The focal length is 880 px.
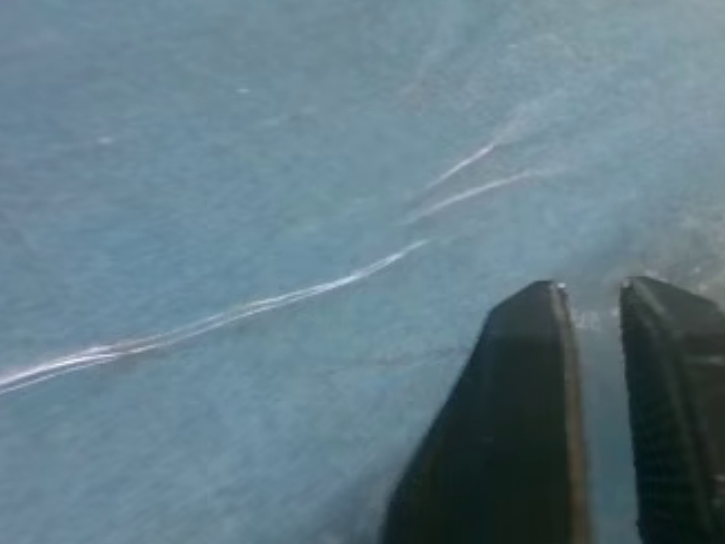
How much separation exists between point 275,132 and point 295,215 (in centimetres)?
2.2

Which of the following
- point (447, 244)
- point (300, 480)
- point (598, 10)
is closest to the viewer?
point (300, 480)

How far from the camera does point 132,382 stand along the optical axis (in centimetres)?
12.8

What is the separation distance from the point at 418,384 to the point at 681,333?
0.204 feet

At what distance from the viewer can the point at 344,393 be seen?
13.3cm

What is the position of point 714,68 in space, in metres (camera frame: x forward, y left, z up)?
(0.224, -0.095, 0.055)

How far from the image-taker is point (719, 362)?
0.075 metres

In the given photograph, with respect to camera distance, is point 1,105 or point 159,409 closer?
point 159,409

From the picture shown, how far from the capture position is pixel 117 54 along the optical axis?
176mm

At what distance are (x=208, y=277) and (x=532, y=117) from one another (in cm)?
8.5

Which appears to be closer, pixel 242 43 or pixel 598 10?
pixel 242 43

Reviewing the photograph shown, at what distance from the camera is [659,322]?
0.082 m

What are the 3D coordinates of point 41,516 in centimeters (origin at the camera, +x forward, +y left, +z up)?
(11.4, 3.8, -2.9)

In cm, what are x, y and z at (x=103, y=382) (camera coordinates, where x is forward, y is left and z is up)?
(12.7, 3.5, -1.5)

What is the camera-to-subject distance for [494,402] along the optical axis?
0.075 m

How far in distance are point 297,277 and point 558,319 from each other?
67mm

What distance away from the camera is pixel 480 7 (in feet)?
0.712

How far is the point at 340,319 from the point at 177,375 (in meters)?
0.027

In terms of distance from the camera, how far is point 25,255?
0.140 m

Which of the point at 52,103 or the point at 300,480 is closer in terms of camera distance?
the point at 300,480

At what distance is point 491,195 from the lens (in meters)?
0.170

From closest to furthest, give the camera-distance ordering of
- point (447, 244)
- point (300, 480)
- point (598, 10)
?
point (300, 480)
point (447, 244)
point (598, 10)

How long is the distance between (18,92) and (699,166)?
0.459 feet
